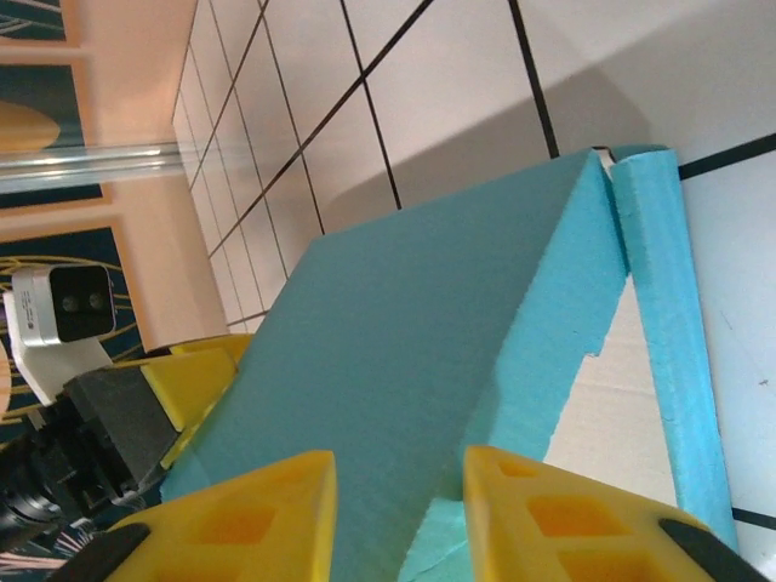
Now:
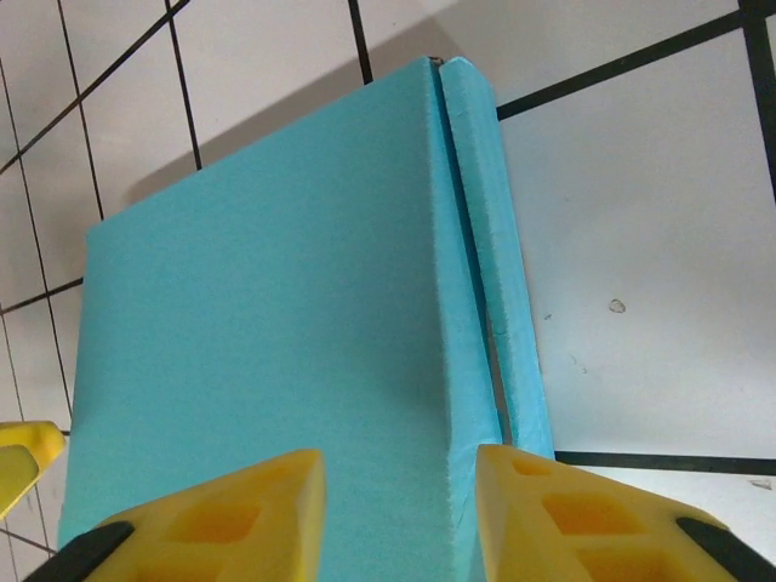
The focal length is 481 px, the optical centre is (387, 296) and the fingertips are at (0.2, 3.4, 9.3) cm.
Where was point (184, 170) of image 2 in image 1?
[380, 187]
